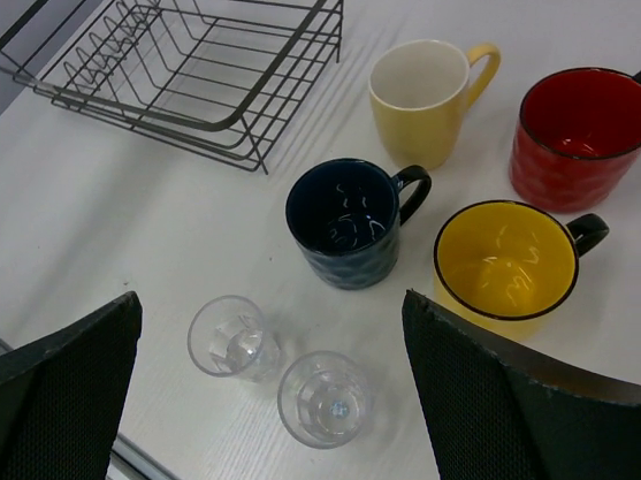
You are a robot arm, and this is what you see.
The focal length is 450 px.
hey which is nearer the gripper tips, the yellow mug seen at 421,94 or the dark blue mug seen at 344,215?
the dark blue mug
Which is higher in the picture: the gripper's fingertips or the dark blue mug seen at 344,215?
the dark blue mug seen at 344,215
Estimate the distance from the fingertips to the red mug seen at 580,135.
37.1 centimeters
